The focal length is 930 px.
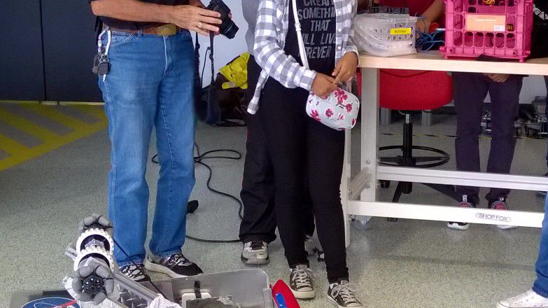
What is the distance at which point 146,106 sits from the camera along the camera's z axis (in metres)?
3.71

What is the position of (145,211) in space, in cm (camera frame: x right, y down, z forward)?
(-50, 22, 378)

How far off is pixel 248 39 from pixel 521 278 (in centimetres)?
156

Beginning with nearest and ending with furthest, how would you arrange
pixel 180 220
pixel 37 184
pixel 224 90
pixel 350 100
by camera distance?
pixel 350 100, pixel 180 220, pixel 37 184, pixel 224 90

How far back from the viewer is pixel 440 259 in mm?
4193

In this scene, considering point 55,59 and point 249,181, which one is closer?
point 249,181

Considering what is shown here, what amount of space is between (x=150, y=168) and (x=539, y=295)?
2.97 m

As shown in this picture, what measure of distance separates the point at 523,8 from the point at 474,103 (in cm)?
103

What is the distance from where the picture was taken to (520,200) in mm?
5021

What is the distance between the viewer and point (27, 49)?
816cm

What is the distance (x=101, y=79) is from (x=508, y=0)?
1.63 metres

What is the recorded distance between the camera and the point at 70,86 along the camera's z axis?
321 inches

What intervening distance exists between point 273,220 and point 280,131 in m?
0.79

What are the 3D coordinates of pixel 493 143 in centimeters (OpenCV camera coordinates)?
(109, -5, 453)

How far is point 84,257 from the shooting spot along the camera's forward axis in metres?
2.66

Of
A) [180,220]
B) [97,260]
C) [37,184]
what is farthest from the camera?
[37,184]

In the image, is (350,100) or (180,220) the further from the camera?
(180,220)

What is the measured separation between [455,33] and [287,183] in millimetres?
902

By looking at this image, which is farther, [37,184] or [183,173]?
[37,184]

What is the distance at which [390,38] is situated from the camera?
3717 mm

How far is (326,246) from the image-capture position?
12.1ft

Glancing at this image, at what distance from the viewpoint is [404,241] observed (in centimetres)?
444

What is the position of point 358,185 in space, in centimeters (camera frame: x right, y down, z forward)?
(41, 15, 443)
